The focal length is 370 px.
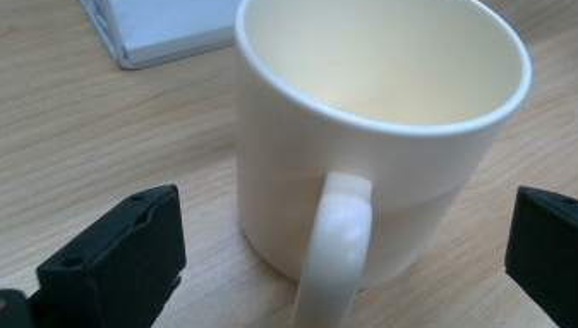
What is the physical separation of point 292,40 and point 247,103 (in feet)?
0.16

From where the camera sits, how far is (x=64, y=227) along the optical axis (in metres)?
0.16

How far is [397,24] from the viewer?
0.14 m

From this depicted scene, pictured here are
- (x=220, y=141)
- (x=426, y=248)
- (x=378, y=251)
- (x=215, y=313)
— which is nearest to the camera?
(x=378, y=251)

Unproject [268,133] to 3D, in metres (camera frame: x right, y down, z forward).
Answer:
(-0.005, -0.008, 0.096)

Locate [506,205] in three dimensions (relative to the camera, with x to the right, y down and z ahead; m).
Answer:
(0.111, 0.021, 0.182)

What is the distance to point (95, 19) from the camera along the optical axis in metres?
0.24

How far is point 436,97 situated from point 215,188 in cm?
10.4

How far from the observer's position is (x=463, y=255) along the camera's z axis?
0.532 feet

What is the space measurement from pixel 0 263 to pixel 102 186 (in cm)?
4.6

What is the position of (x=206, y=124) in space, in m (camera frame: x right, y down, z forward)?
(-0.044, -0.021, 0.202)

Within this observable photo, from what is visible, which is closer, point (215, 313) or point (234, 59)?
point (215, 313)

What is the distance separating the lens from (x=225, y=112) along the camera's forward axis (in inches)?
8.24

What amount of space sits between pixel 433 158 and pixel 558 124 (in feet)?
0.65

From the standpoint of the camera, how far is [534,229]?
0.08 meters

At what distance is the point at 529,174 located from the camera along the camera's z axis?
7.74 inches

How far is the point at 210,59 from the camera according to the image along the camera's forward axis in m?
0.24

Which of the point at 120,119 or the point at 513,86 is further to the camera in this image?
the point at 120,119

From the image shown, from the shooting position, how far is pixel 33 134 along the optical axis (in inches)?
7.41

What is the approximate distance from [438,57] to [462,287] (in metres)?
0.10

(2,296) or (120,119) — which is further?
(120,119)

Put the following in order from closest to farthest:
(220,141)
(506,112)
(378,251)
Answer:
(506,112) < (378,251) < (220,141)

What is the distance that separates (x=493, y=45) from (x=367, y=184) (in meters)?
0.07
